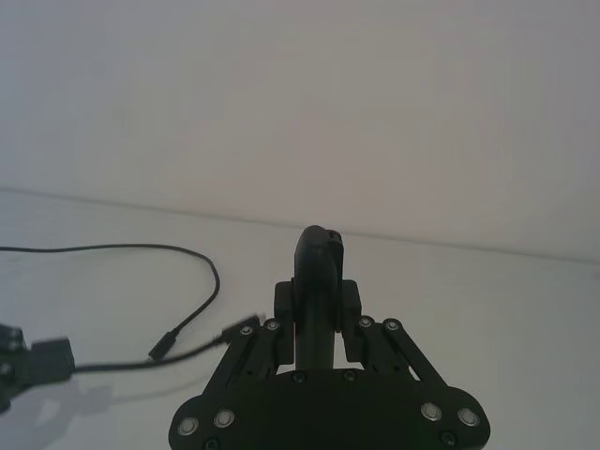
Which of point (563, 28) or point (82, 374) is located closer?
point (82, 374)

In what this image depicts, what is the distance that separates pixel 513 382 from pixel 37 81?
0.72 m

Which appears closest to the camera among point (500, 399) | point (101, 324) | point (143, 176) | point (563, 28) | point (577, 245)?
point (500, 399)

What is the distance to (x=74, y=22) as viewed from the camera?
0.50 meters

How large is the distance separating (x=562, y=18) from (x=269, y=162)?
376 millimetres

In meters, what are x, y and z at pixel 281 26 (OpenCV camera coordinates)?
(-0.024, -0.242, 0.446)

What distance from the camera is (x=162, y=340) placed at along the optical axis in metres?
0.32

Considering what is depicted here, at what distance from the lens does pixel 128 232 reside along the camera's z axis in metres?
0.52

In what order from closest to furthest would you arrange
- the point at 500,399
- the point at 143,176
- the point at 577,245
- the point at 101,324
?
the point at 500,399 < the point at 101,324 < the point at 577,245 < the point at 143,176

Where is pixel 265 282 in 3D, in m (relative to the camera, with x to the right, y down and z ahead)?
(-0.040, 0.064, 0.407)

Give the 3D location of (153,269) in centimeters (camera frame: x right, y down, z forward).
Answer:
(-17.3, 5.2, 42.9)

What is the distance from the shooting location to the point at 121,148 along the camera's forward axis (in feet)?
1.91

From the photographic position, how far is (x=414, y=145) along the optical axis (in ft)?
1.57

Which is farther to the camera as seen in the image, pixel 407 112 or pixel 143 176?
pixel 143 176

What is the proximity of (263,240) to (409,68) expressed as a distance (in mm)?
277

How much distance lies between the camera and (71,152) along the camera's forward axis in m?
0.61

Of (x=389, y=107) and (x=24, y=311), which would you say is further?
(x=389, y=107)

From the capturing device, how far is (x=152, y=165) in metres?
0.58

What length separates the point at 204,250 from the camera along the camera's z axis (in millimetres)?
466

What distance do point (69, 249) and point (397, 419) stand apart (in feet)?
1.60

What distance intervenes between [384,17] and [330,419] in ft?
1.44

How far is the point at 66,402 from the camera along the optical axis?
10.94 inches

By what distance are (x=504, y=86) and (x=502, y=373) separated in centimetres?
31.7
